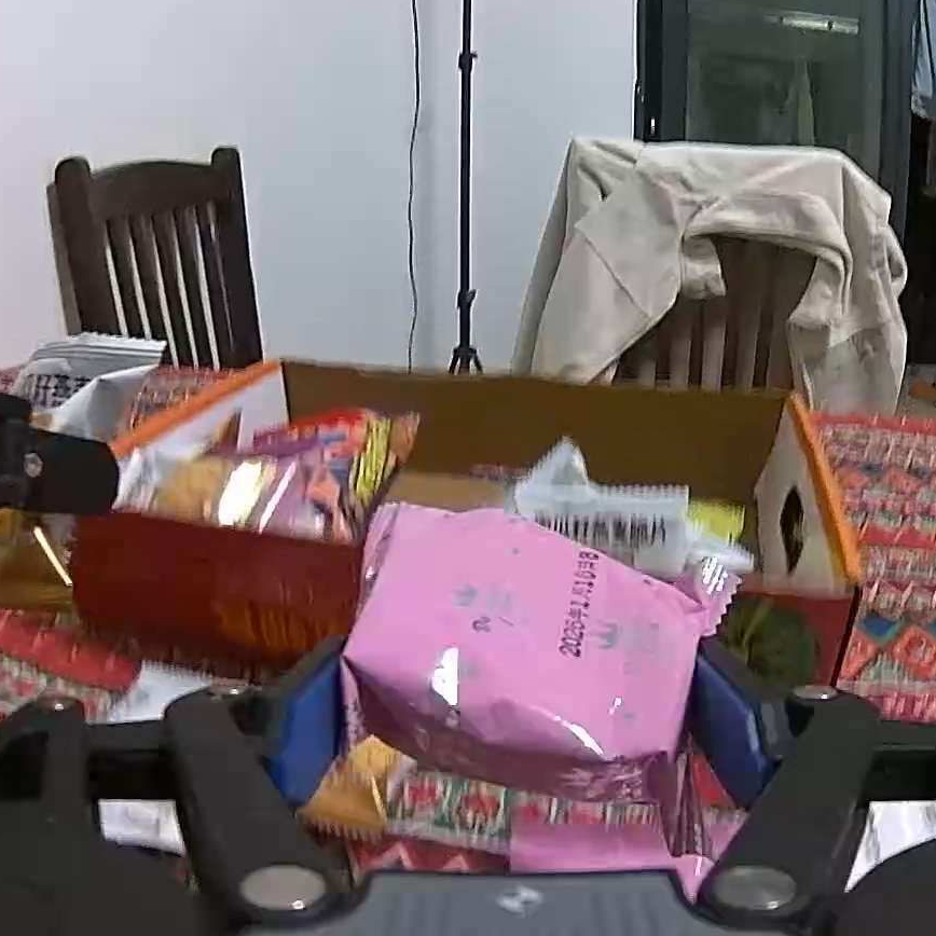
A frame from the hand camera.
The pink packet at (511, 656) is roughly 55 millimetres across.
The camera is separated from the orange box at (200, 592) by 299 millimetres.
